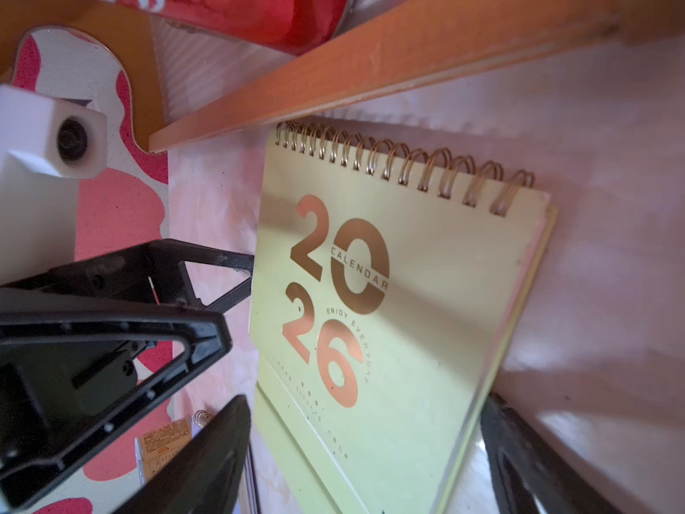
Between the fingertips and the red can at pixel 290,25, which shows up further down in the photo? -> The fingertips.
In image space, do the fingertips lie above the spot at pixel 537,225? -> Nope.
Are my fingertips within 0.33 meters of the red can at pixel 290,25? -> Yep.
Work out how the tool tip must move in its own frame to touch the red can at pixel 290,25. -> 0.031 meters left; 0.112 meters up; 0.082 meters forward.
